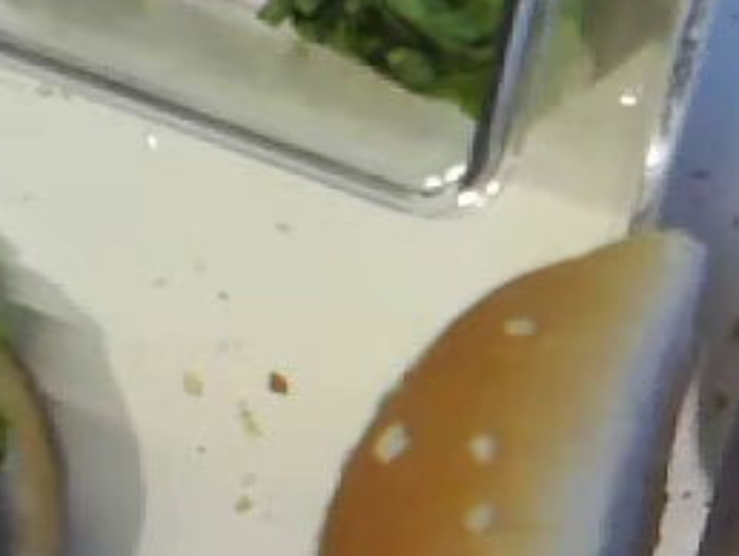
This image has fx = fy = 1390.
Query: At what distance from the camera does point (118, 362) appear in millimetres? No need to be exact. Answer in a sentence.
Result: Relative to the camera, point (118, 362) sits at a depth of 248 mm.
Query: How far does point (431, 196) lie from the point of view of this shot in millimetres? No need to be exact. Answer in a sentence.
Result: As far as I can tell, point (431, 196) is 158 mm from the camera.
Query: Between point (591, 333) and point (279, 508), which is further from where the shot was taken? Answer in a sentence.
Result: Of point (279, 508) and point (591, 333), the one sitting further away is point (279, 508).
Query: Tell me the distance from the viewpoint to point (511, 356). Report lengths in millimetres. No need to be exact. Answer in a sentence.
Result: Along the camera's viewing axis, point (511, 356) is 99 mm out.
Query: Is point (164, 210) nearer to the camera than point (640, 127), or the other way round? Answer in a sentence.
Result: Comparing point (640, 127) and point (164, 210), the smaller distance from the camera belongs to point (640, 127).
Query: Checking: how far is point (511, 356) from point (431, 196) in millimetres? No need to be exact. Answer in a sentence.
Result: The distance from point (511, 356) to point (431, 196) is 60 mm.
Query: Give the 3D distance separating point (279, 508) and point (591, 333). Report lengths in millimetres. No need to be exact. Answer in a sentence.
Result: Taking depth into account, point (279, 508) and point (591, 333) are 146 mm apart.
